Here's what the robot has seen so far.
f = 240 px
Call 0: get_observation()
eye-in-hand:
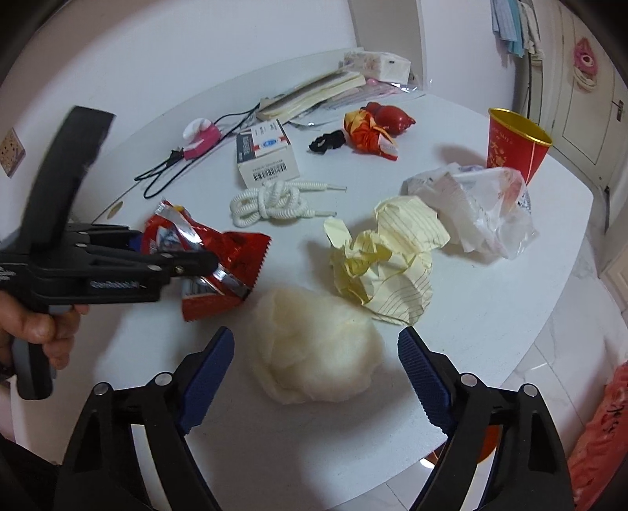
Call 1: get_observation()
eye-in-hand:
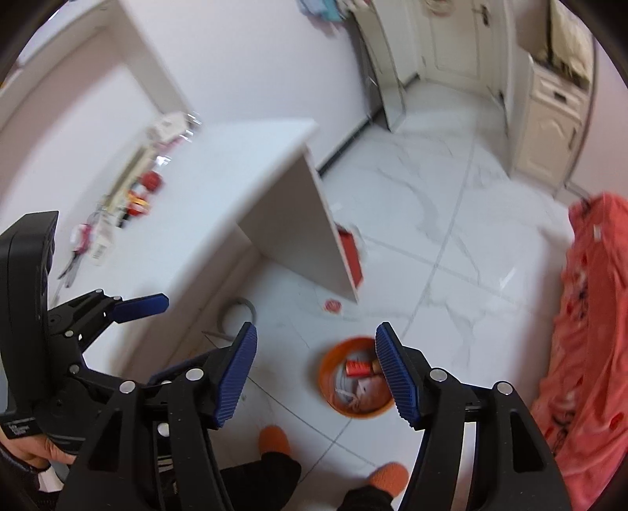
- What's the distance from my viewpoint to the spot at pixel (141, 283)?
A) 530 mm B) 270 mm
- B) 270 mm
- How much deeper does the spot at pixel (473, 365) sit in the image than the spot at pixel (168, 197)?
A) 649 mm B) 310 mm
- B) 310 mm
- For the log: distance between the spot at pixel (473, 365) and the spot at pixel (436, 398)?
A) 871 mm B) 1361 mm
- A) 871 mm
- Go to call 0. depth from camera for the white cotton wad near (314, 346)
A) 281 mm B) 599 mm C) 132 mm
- C) 132 mm
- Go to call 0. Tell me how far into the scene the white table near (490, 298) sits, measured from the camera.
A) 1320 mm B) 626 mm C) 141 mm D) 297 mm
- C) 141 mm
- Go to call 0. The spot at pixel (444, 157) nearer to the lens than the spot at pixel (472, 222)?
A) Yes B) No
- B) No
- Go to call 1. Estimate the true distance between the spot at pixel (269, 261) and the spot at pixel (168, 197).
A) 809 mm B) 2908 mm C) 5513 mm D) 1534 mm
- A) 809 mm
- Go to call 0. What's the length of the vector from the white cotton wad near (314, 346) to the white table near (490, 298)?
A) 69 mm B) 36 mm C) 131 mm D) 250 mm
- C) 131 mm
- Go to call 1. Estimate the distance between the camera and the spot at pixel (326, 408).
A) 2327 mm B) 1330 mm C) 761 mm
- C) 761 mm
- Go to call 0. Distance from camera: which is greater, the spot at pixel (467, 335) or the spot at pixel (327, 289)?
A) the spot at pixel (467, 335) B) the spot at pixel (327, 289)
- B) the spot at pixel (327, 289)
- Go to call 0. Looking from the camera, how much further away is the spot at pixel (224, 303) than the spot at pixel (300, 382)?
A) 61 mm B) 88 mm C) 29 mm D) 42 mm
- D) 42 mm
